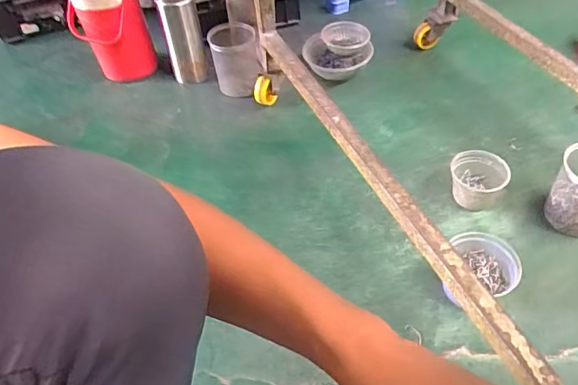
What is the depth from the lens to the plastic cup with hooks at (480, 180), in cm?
87.9
